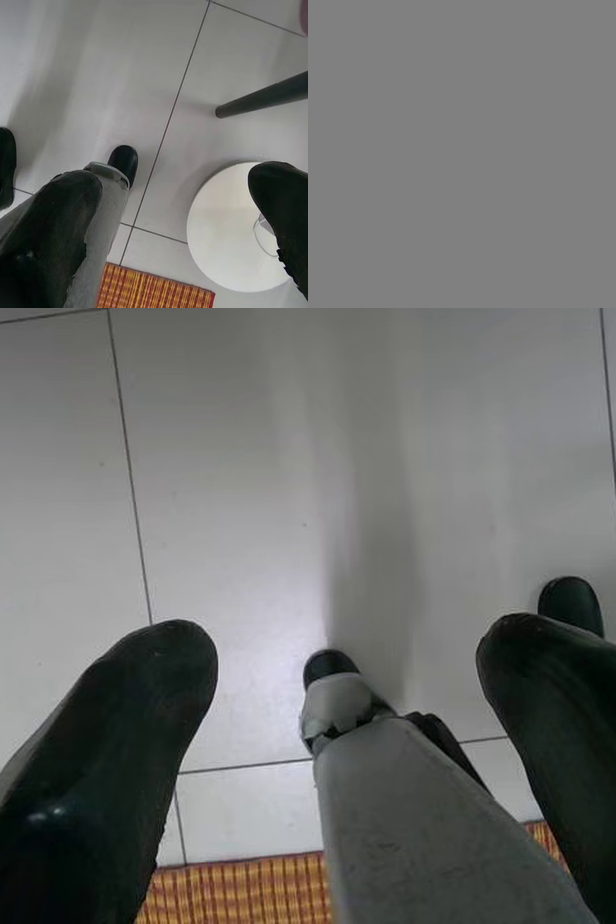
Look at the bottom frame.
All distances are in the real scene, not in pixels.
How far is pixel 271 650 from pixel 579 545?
0.39 meters

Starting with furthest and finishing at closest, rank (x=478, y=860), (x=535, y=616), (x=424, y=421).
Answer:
(x=424, y=421) > (x=478, y=860) > (x=535, y=616)

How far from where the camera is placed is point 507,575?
0.62 metres

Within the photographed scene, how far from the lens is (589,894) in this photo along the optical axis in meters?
0.07

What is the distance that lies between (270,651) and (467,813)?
0.49 metres

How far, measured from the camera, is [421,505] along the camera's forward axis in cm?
61.6

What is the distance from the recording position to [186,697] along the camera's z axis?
0.09 m

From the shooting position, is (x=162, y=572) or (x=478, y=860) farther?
(x=162, y=572)

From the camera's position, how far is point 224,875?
67.5 cm

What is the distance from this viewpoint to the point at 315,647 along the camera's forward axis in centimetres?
63.1

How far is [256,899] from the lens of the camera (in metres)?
0.67

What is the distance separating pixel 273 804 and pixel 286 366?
21.14 inches

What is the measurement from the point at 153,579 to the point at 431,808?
0.54m

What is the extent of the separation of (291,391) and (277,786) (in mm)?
484

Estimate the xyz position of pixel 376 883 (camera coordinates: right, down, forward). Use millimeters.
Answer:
(18, 70, 135)

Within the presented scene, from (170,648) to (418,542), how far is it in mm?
561

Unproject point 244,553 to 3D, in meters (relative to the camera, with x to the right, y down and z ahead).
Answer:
(-0.076, -0.075, 0.627)

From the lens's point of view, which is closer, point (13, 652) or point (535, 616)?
point (535, 616)

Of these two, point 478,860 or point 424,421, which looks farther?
point 424,421

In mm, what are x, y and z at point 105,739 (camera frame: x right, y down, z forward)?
(-26, 16, 67)

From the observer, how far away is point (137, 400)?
0.62 m

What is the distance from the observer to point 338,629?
2.063 ft

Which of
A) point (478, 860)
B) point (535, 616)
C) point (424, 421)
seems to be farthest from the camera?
point (424, 421)
